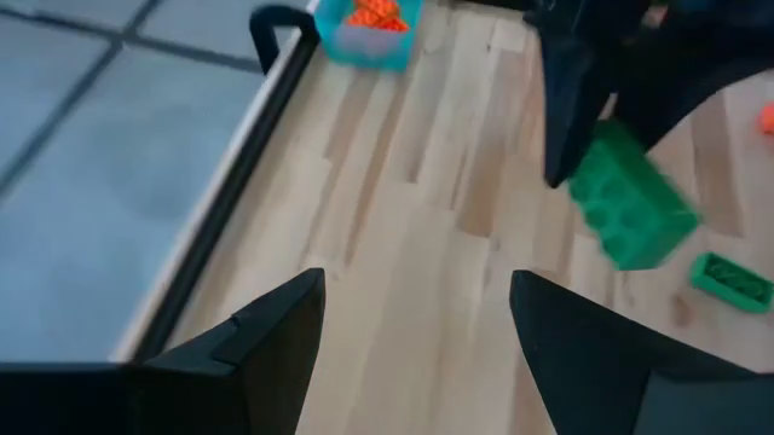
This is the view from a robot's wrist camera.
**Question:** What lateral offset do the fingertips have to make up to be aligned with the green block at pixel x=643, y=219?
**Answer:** Right 10cm

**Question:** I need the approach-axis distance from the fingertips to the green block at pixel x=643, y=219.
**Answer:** 6cm

